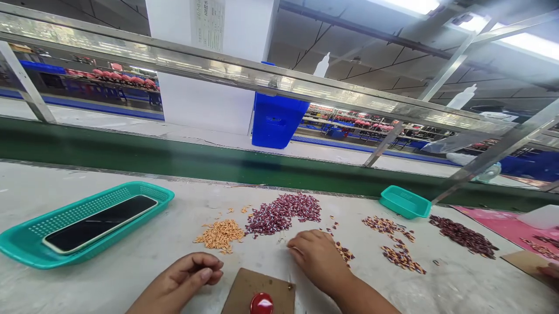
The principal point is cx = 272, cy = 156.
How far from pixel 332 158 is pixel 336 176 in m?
0.301

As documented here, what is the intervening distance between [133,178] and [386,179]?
130.8 cm

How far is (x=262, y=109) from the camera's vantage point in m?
0.863

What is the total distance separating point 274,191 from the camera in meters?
0.535

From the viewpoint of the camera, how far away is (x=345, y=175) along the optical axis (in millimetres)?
859

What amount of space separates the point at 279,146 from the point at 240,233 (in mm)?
810

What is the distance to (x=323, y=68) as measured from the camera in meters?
0.396

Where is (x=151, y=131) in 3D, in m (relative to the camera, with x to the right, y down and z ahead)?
(-0.794, -0.222, 0.914)

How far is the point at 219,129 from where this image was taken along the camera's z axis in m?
1.216

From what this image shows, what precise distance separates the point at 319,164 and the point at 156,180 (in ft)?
2.717

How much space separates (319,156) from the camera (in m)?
1.061

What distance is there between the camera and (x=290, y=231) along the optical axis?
1.272 feet

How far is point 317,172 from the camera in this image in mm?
832

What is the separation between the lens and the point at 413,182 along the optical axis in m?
0.943

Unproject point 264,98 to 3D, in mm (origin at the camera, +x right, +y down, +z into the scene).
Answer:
(-42, -466, 831)

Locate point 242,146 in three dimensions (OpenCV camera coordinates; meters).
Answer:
(-0.199, -0.089, 0.936)
